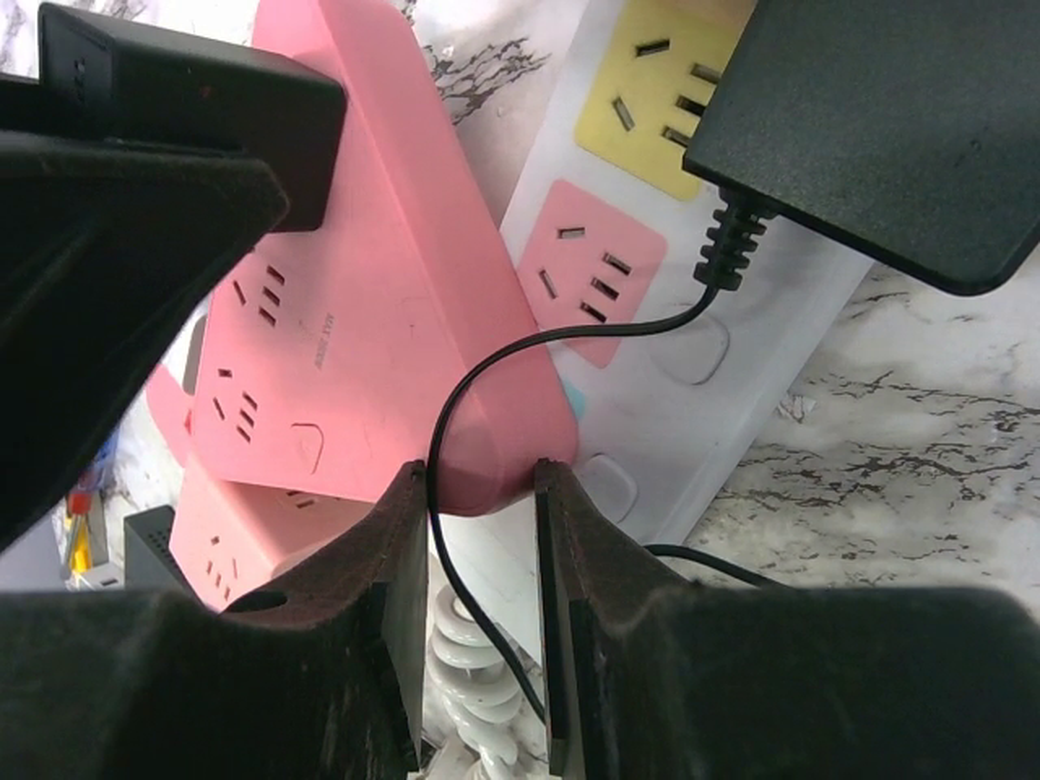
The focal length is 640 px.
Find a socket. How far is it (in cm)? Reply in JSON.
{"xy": [590, 260], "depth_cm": 14.5}
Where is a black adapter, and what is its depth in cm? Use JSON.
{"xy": [875, 122], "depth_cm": 7.6}
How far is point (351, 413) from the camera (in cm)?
15.8
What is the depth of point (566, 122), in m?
0.143
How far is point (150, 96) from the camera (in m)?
0.105
